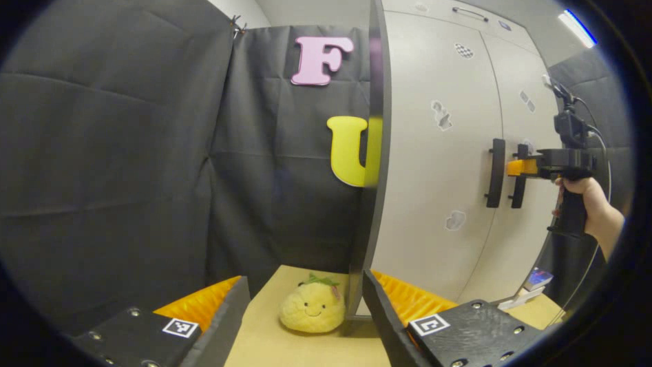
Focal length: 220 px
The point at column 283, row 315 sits 16.8 inches from the camera.
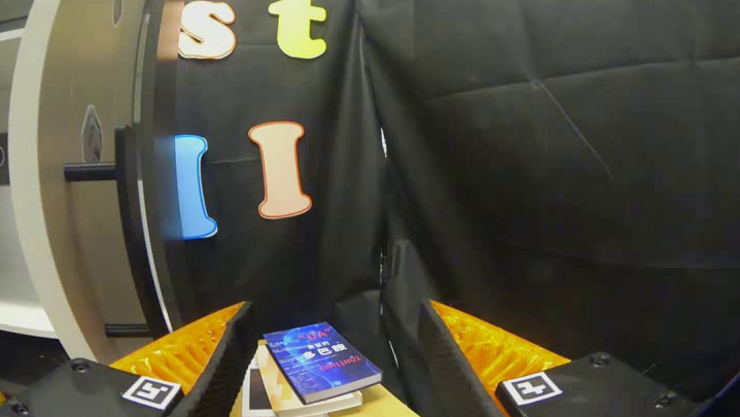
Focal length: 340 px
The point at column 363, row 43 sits 39.4 inches from the camera.
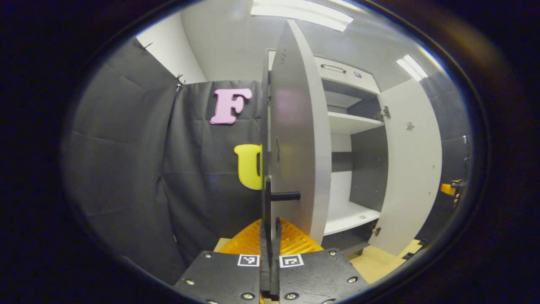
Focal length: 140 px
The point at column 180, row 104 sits 21.2 inches from the camera.
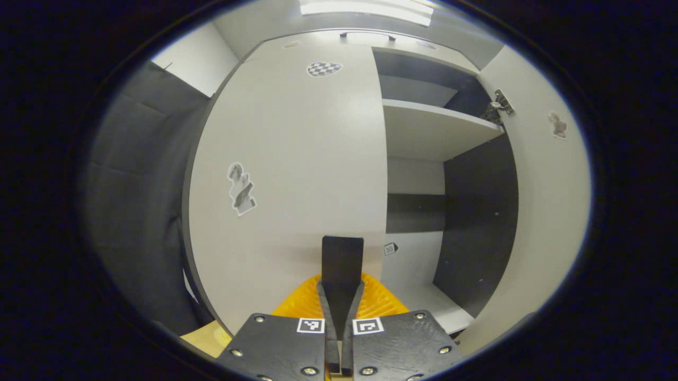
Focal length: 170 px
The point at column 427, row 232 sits 10.4 inches from the camera.
